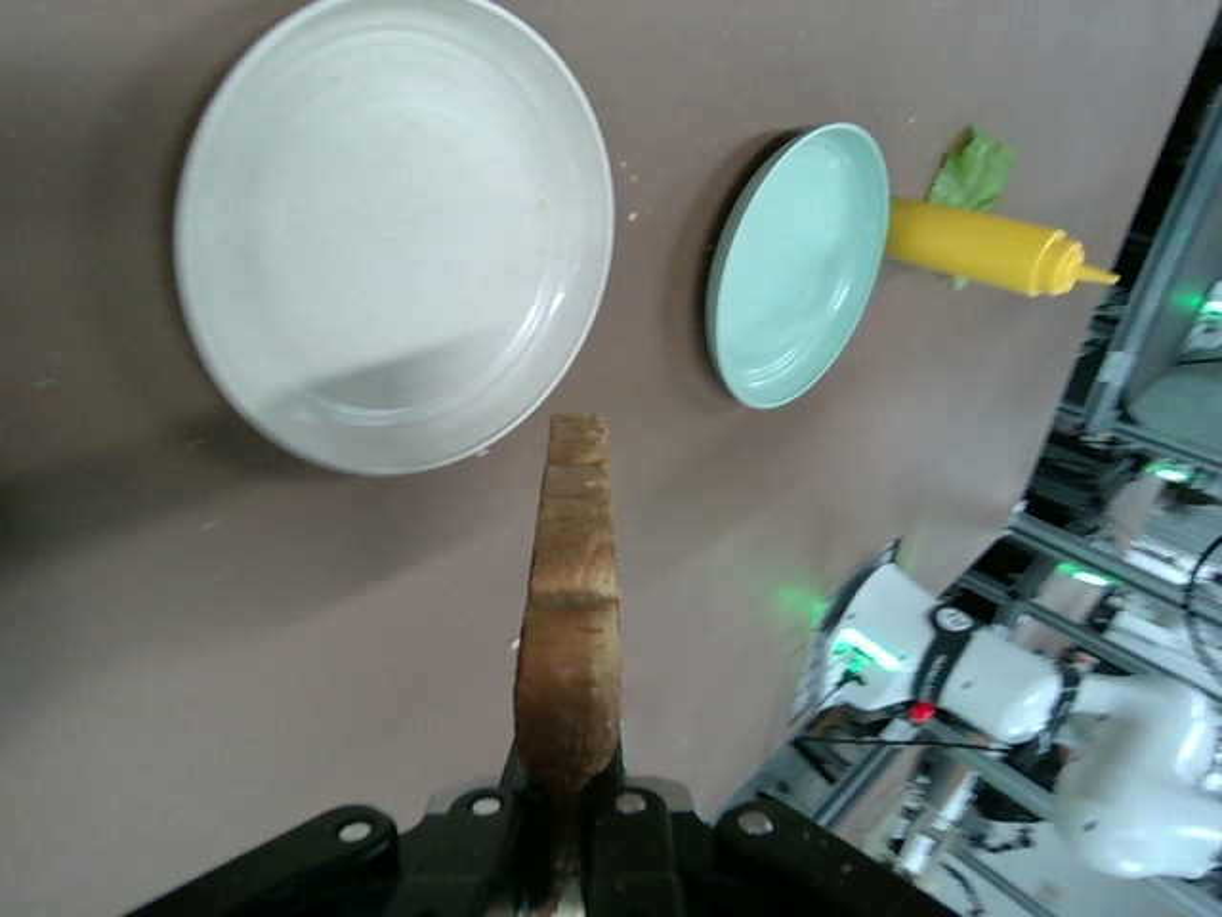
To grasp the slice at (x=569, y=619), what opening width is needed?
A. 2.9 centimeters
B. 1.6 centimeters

B. 1.6 centimeters

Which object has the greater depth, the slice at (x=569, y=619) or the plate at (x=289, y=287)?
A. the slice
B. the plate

B. the plate

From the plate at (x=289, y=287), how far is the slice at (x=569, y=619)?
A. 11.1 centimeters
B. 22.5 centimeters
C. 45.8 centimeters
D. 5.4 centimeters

B. 22.5 centimeters

